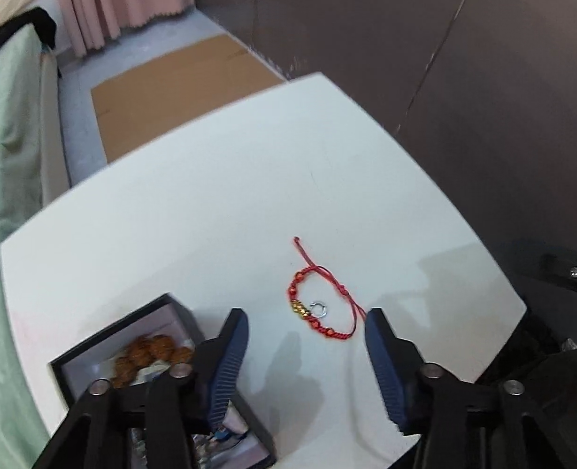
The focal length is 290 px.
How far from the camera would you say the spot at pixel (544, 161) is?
37.3 cm.

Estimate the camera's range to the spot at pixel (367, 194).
25.5 cm.

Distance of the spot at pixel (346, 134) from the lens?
28.2 cm.

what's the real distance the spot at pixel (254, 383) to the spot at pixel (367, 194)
18.6 cm.

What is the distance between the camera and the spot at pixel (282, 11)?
76.2 cm.

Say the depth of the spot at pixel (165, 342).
17.7 cm.

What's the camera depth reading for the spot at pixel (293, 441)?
16.9 cm.

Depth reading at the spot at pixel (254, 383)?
18.7 cm.

